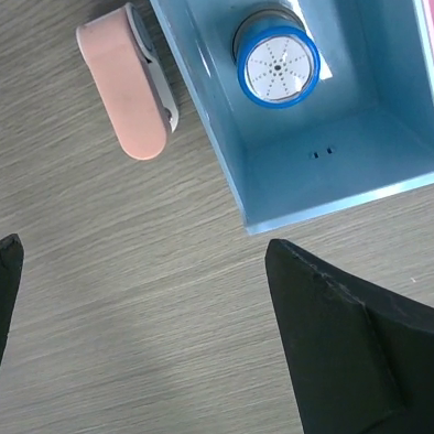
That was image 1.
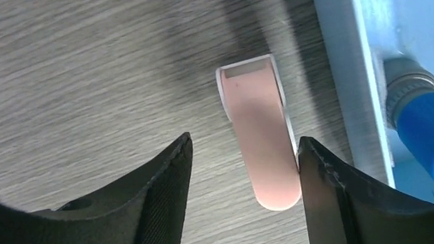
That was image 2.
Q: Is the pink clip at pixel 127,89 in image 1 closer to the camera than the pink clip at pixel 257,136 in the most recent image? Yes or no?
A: no
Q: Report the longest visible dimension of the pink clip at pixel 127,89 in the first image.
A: 6.3 centimetres
